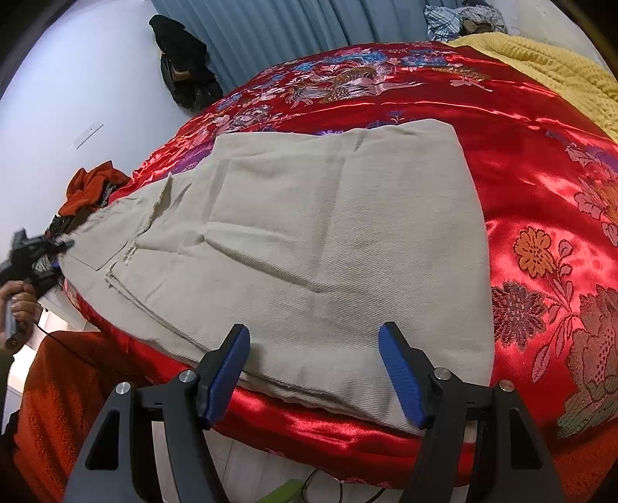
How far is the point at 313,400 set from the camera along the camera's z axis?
0.299ft

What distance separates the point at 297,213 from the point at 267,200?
0.031 m

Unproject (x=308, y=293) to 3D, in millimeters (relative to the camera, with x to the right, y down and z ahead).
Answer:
(-2, 14, 118)

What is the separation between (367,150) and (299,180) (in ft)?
0.181

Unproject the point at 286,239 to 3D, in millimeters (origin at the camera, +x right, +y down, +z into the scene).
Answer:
(-16, -15, 138)

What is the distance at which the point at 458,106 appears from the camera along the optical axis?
0.681ft

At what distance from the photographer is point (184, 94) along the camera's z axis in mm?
1554

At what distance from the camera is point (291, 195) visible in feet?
0.513

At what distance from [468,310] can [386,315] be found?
0.039m

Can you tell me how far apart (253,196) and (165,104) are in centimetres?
240.7

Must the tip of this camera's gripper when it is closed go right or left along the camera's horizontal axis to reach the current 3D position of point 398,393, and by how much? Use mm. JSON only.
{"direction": "right", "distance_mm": 29}

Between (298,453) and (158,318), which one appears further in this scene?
(158,318)

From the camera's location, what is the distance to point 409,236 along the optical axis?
0.381 feet

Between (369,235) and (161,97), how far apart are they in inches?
99.43

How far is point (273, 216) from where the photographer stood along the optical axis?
5.99 inches

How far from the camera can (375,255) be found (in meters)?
0.117

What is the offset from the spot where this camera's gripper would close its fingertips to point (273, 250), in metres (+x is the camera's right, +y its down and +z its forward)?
(-0.025, -0.045, 0.007)

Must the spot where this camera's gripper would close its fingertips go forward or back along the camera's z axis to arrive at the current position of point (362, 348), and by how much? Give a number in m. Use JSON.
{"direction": "back", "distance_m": 0.029}

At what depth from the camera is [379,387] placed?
0.086 m

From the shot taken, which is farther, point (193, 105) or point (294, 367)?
point (193, 105)

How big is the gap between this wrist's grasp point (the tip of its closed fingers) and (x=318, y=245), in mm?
47

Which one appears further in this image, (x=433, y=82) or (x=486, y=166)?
(x=433, y=82)

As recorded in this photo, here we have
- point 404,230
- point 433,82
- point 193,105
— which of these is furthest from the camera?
point 193,105

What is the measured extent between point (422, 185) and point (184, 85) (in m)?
2.493

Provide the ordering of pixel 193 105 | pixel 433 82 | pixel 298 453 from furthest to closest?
pixel 193 105 > pixel 433 82 > pixel 298 453

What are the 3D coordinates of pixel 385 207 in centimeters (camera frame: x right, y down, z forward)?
(4.1, -3.2, 12.9)

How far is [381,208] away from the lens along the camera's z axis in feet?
0.425
